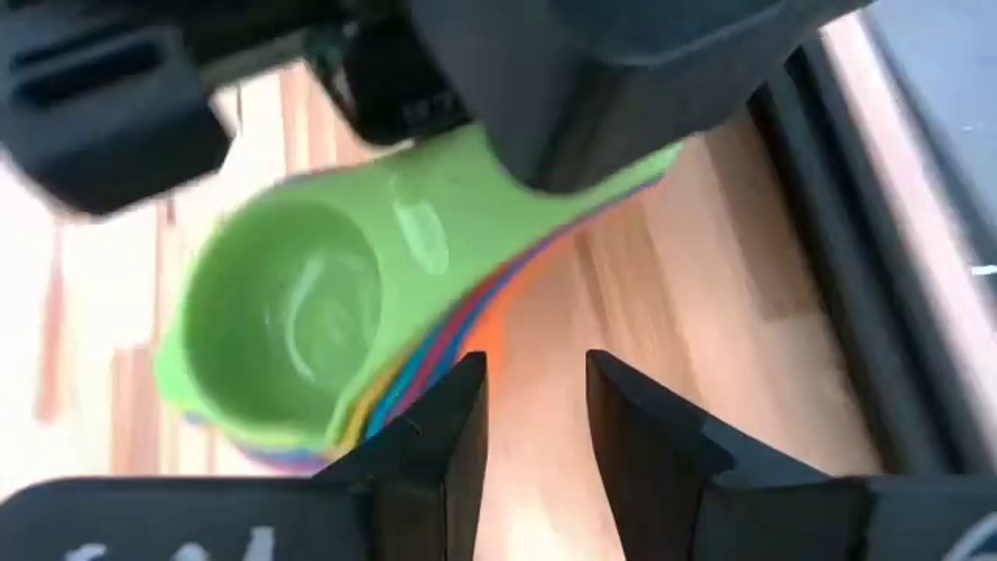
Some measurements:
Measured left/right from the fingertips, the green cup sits 0.05m to the left.
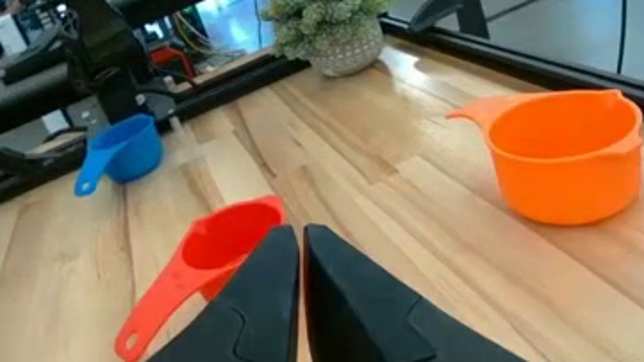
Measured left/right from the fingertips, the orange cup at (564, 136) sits 0.20m to the right.
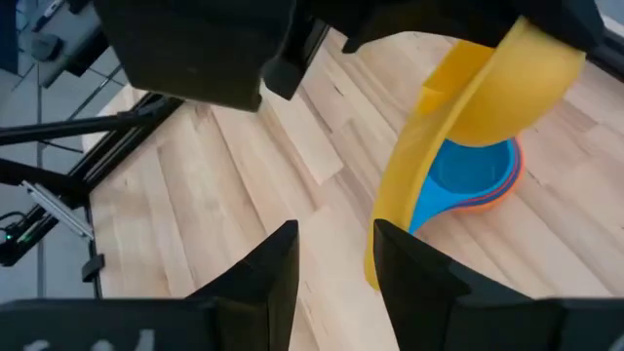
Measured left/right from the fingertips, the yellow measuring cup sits 0.05m to the right.
